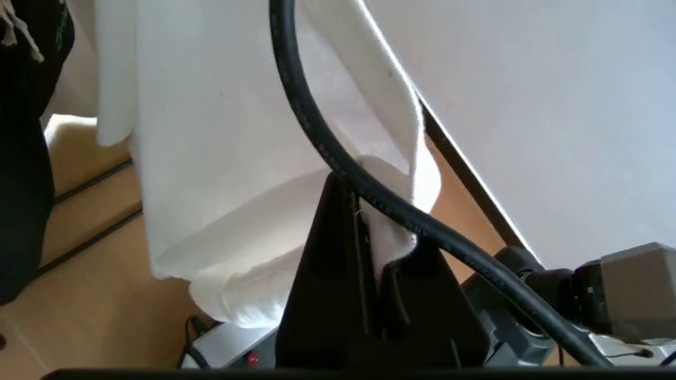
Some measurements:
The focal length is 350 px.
When the point at (48,298) and the point at (457,176) are compared by distance to the camera, the closer is the point at (48,298).
The depth of the point at (125,316) is 41.0 inches.
From the viewpoint of this photo, the point at (124,170) is 45.8 inches away.
From the lens, the point at (118,213) is about 43.9 inches away.
Looking through the camera, the point at (124,273) is about 42.1 inches away.
